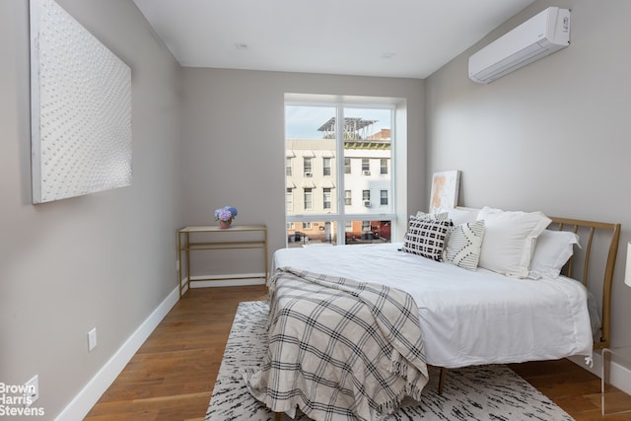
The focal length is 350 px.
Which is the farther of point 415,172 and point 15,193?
point 415,172

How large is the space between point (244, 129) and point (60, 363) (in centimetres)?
313

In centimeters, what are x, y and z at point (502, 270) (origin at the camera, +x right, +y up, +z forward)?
(126, -41, 235)

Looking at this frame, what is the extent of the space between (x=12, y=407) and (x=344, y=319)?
140 centimetres

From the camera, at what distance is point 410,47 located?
3.55m

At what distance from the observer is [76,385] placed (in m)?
1.81

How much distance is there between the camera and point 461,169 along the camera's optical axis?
3756 millimetres

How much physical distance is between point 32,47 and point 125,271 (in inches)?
60.5

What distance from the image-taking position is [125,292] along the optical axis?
247 cm

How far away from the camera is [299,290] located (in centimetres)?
198

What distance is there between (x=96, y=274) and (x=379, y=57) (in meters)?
3.36

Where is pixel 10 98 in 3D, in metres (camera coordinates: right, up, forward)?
(-1.19, 0.44, 1.35)

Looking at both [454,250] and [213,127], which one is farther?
[213,127]

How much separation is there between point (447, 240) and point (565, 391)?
3.91 feet

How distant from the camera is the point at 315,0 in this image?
2.64m

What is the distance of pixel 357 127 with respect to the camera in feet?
15.7

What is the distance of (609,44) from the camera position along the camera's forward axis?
213 cm

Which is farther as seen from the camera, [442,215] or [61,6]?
[442,215]

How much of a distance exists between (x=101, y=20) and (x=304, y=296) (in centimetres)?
206

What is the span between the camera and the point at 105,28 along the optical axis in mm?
2170

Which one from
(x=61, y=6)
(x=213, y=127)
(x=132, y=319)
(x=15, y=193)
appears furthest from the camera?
(x=213, y=127)

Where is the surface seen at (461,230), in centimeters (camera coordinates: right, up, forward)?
(114, -15, 270)

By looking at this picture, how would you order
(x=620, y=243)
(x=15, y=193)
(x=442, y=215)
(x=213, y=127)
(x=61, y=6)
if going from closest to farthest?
(x=15, y=193)
(x=61, y=6)
(x=620, y=243)
(x=442, y=215)
(x=213, y=127)
